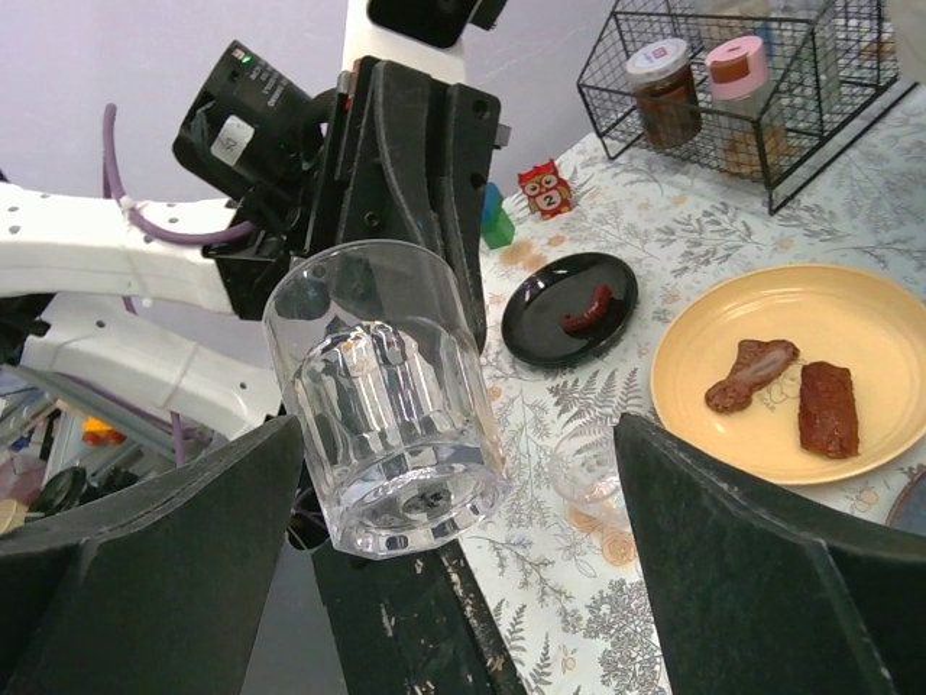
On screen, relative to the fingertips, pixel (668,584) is lower.
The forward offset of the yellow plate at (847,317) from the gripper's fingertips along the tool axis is 23 cm.
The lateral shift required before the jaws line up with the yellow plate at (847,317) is 30 cm right.
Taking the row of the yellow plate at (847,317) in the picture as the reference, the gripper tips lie below it.
